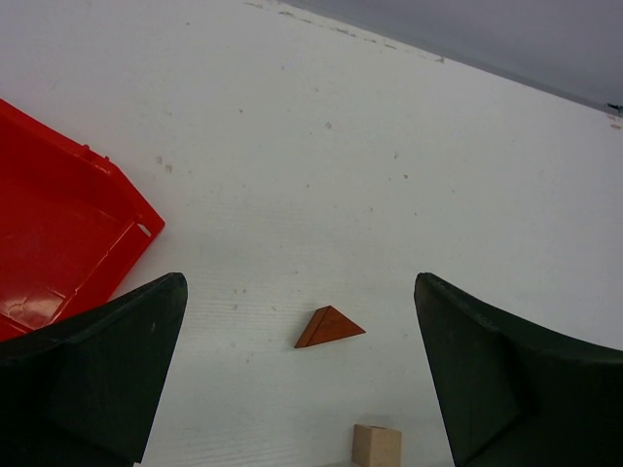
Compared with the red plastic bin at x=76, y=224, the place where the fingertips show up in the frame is lower.
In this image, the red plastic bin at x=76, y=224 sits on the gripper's left.
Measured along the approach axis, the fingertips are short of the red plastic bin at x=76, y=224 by 13 cm.
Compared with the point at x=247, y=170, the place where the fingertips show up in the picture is lower.
